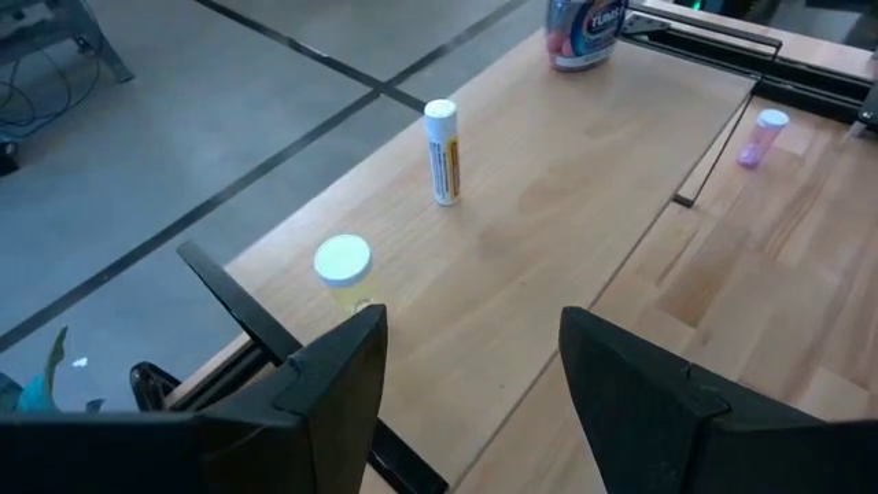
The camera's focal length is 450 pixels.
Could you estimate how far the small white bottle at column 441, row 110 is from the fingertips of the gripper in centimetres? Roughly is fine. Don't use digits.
seventeen centimetres
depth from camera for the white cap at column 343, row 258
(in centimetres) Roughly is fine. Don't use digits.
twenty-one centimetres
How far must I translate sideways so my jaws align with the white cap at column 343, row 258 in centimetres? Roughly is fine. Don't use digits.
left by six centimetres
